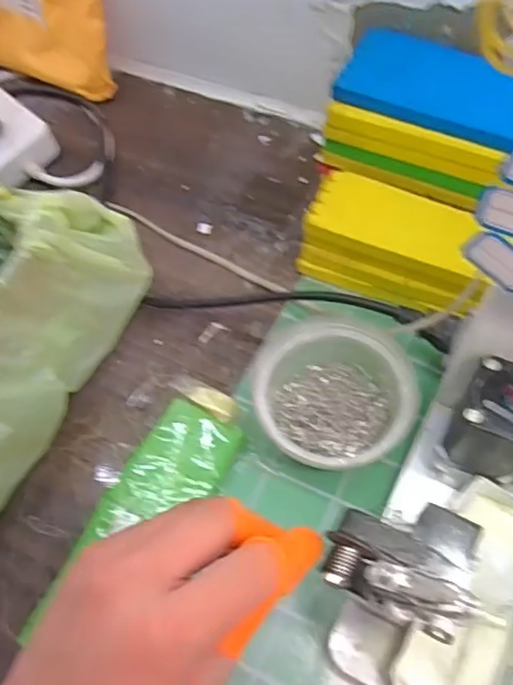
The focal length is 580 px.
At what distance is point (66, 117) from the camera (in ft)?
1.861

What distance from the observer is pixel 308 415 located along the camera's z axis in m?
0.382

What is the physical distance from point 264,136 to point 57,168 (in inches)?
7.42

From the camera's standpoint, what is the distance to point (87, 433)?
0.402 meters

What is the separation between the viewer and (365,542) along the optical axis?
231 millimetres

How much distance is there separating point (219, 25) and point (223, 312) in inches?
10.44

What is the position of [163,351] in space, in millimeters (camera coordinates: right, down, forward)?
(-70, 7, 434)

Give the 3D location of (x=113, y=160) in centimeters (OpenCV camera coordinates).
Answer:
(-12.6, -15.9, 52.3)

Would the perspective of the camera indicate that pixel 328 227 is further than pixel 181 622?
Yes

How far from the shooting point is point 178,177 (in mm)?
521

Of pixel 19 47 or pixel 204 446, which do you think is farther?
pixel 19 47

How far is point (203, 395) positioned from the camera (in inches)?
15.51

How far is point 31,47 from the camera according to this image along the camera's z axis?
0.563 metres

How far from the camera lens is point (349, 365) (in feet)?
1.316

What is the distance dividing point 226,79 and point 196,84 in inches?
1.28

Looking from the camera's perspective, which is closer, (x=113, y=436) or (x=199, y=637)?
(x=199, y=637)

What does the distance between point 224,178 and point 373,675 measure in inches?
15.61

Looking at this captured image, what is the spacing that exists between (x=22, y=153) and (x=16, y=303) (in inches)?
8.53

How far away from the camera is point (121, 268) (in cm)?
40.0

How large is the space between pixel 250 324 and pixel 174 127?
22.3cm

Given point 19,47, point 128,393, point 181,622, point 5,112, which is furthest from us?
point 19,47

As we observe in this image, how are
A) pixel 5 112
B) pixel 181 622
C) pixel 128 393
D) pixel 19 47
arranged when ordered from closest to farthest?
pixel 181 622
pixel 128 393
pixel 5 112
pixel 19 47

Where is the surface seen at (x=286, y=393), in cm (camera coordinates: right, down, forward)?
(1.9, 3.5, 39.1)
